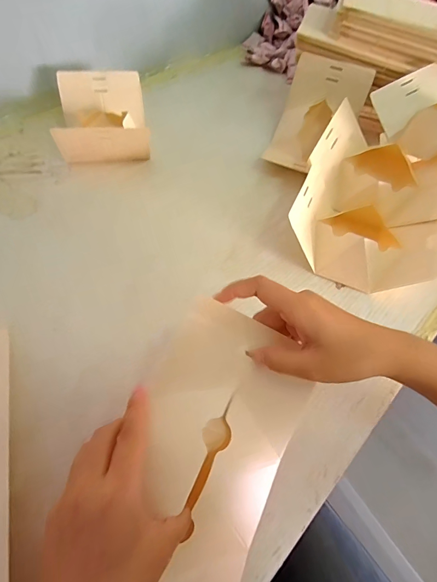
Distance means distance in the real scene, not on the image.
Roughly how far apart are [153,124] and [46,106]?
180 mm

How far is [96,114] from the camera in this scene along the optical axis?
1.742ft

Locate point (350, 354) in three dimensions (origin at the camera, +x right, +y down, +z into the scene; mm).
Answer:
(92, 44, 233)

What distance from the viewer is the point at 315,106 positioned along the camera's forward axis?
1.846 feet

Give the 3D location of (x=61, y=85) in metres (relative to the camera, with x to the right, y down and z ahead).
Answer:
(-0.246, -0.322, 0.523)

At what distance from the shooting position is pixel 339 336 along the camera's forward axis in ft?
0.770

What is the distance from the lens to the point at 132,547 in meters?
0.202

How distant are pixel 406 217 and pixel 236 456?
0.384 m

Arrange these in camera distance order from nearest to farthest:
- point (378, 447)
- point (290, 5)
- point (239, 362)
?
point (239, 362), point (290, 5), point (378, 447)

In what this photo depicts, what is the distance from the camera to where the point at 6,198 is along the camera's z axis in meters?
0.467

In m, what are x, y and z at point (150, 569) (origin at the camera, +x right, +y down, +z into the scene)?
(-0.042, 0.172, 0.206)

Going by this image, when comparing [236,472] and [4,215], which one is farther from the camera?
[4,215]

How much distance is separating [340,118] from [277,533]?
0.507 metres

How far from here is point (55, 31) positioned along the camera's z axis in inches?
21.40

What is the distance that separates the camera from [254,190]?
50.3cm

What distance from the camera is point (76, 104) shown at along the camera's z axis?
20.99 inches

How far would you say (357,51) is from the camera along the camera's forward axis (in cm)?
53.6

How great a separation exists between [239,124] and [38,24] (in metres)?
0.350

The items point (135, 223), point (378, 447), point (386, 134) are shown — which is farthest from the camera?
point (378, 447)

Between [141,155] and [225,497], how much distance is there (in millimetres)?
466

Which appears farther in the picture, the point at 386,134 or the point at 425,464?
the point at 425,464

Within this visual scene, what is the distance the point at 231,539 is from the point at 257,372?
12.5cm

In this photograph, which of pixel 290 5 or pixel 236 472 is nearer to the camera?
pixel 236 472
